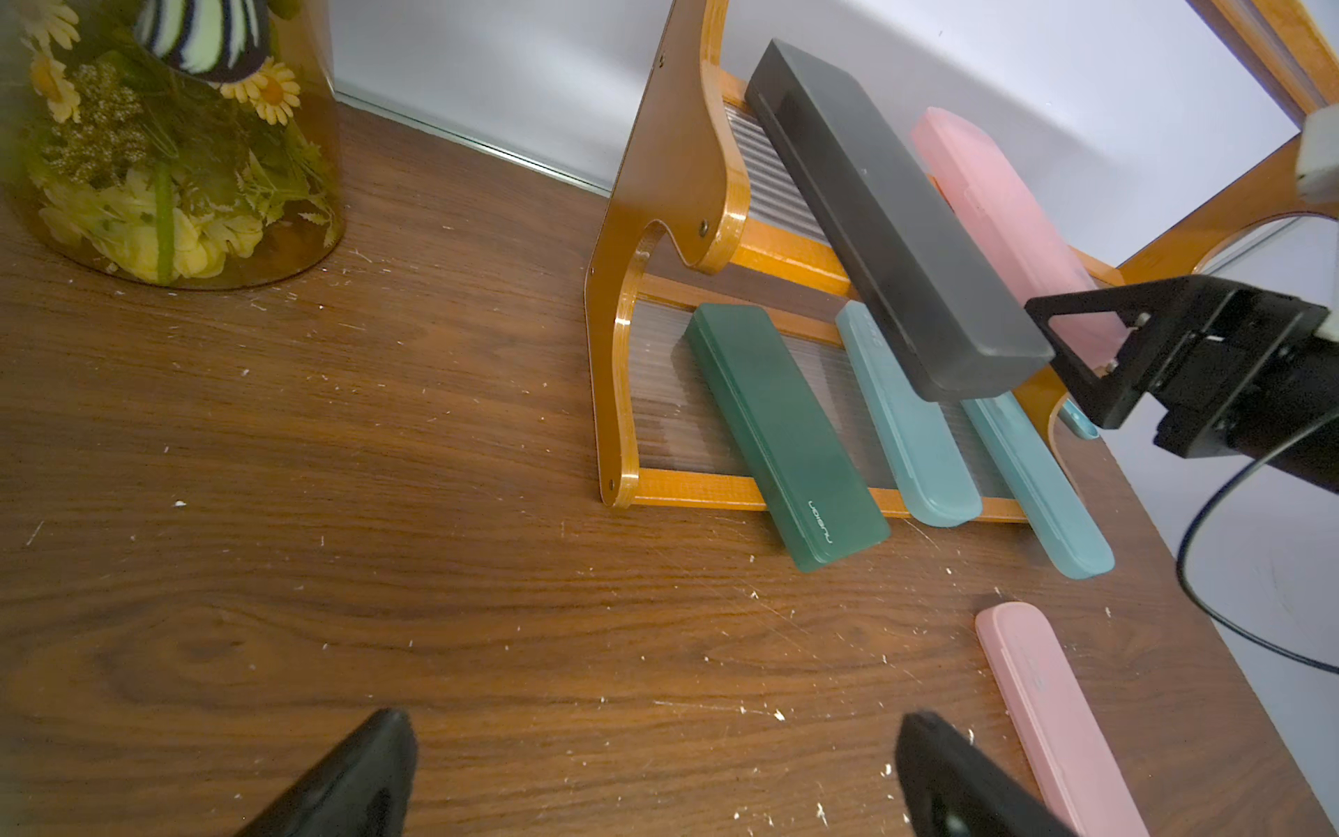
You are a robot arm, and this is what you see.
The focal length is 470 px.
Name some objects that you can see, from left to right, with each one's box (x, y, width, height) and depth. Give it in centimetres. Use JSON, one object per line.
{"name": "wooden rack", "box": [585, 0, 482, 510], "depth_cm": 20.0}
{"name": "green case", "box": [686, 304, 205, 267], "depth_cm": 29.9}
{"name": "light blue case", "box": [836, 301, 147, 226], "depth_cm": 37.4}
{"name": "pink case", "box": [912, 108, 216, 260], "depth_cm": 31.6}
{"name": "light blue case", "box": [962, 393, 152, 187], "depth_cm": 42.4}
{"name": "pink case", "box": [976, 602, 172, 235], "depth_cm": 32.5}

